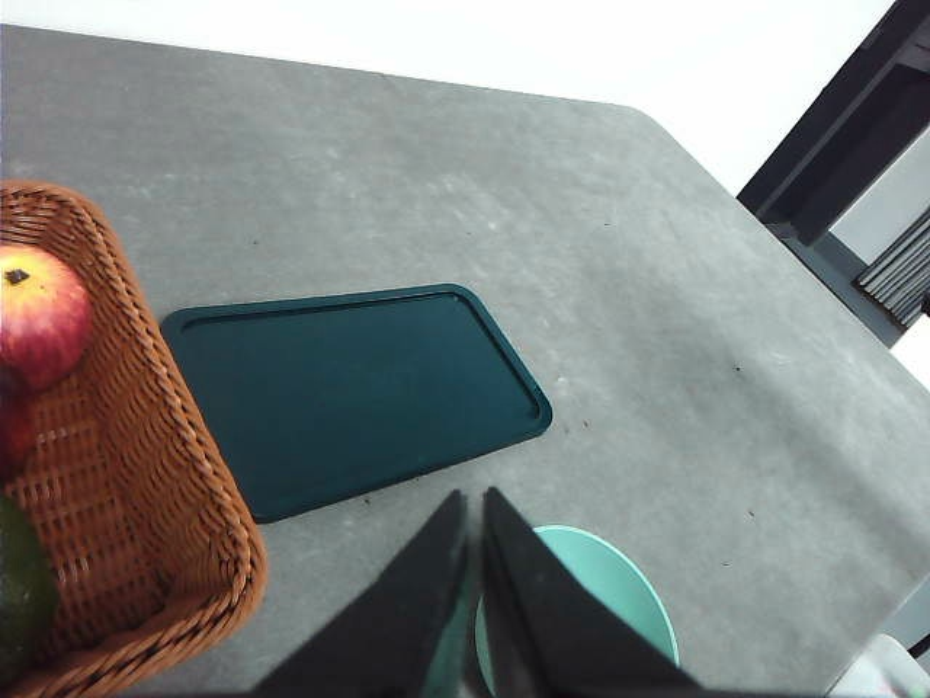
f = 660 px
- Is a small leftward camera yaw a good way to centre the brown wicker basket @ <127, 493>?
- Yes
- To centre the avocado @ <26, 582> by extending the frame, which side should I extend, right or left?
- Left
